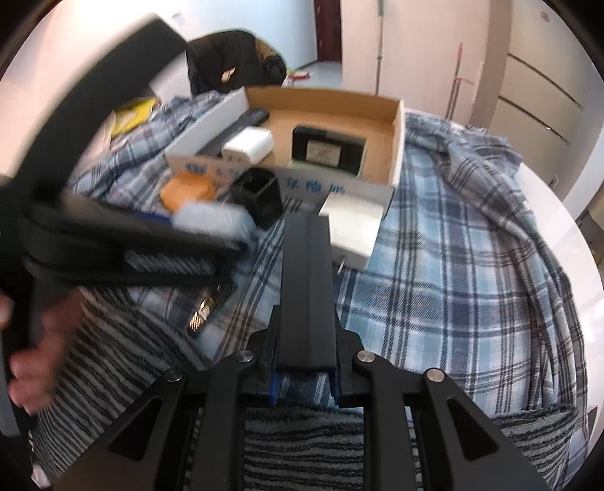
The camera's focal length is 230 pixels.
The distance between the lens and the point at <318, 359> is 7.6 centimetres.
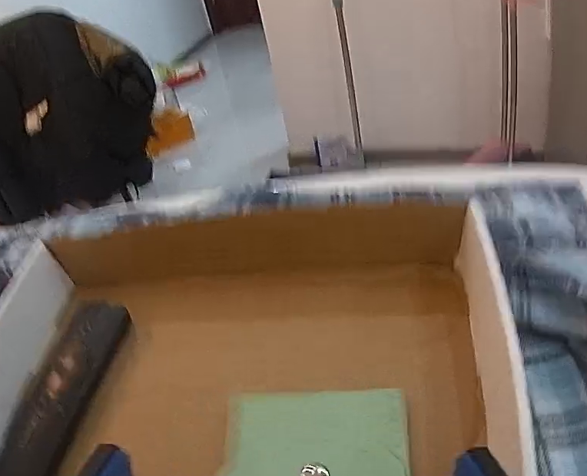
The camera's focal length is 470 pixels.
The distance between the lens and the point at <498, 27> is 130.8 centimetres.
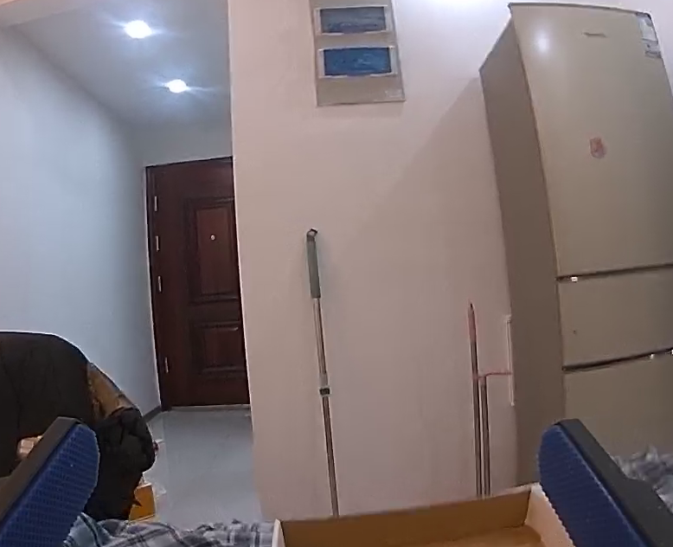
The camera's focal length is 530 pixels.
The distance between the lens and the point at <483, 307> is 185.2 centimetres.
